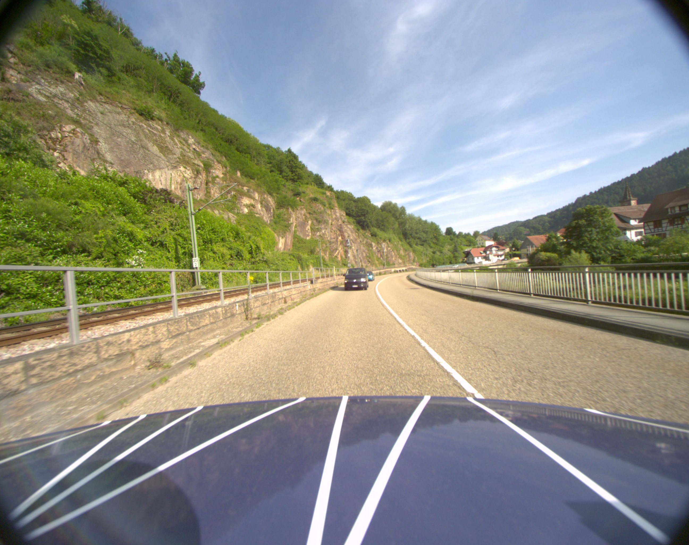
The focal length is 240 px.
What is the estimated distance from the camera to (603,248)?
44208 millimetres

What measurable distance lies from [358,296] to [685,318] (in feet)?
41.1

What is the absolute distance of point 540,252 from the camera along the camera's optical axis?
208ft

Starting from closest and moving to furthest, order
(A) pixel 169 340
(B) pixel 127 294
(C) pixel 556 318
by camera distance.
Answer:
(A) pixel 169 340 → (C) pixel 556 318 → (B) pixel 127 294

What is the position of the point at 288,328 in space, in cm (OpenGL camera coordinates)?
(-182, -167, -762)

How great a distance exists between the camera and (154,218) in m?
19.0

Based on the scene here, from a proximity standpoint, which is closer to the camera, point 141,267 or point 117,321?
point 117,321

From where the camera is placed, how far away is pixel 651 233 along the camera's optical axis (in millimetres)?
52885

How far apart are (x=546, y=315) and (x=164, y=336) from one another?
969 centimetres

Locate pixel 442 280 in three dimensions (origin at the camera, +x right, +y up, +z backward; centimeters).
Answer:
(862, -44, -2147)

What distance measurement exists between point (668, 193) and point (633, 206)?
13.7 metres

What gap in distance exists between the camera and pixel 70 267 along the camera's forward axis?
1047cm

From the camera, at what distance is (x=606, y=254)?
43.3 m

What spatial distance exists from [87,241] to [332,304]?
45.1 ft

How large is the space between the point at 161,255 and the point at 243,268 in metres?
6.70

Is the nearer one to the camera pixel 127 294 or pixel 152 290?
pixel 127 294

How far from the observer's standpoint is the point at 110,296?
34.8ft

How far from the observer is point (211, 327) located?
6158mm

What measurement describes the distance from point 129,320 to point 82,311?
4507 millimetres

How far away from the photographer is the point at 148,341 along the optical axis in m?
4.25

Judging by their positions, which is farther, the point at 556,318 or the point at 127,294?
the point at 127,294

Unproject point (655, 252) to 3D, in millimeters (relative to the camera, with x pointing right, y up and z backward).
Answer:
(52865, 3833, -41304)

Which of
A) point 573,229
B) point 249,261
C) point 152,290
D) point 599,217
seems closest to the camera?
point 152,290
